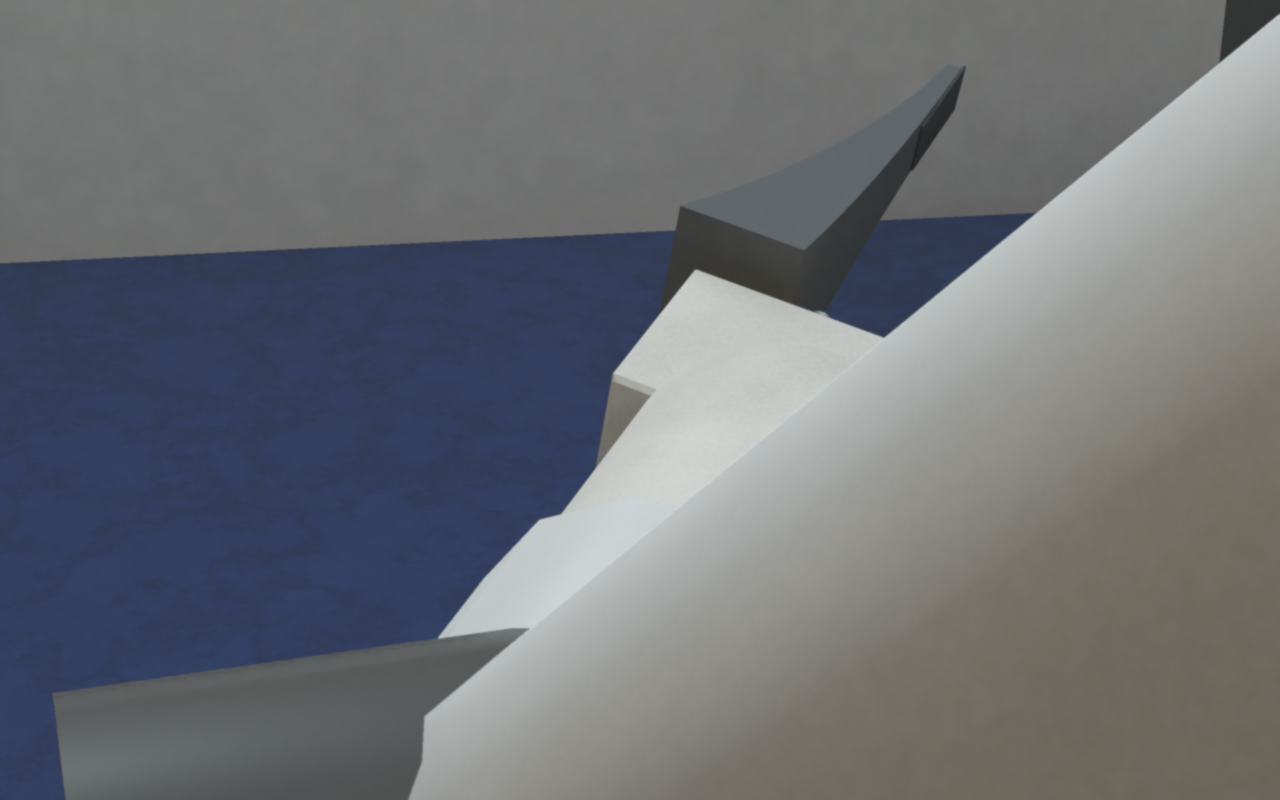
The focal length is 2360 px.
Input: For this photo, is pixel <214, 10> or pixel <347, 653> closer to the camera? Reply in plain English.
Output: Of pixel <214, 10> and pixel <347, 653>, nearest the camera position is pixel <347, 653>.
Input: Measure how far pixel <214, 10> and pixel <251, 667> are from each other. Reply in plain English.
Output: The distance of pixel <214, 10> from pixel <251, 667> is about 2.79 m.
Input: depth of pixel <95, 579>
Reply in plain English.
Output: The camera is separated from pixel <95, 579> by 2.35 m.
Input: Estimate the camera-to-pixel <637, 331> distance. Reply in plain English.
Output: Relative to the camera, pixel <637, 331> sits at a depth of 2.93 m.
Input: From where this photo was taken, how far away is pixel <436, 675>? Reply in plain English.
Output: The camera is separated from pixel <436, 675> by 0.32 m.
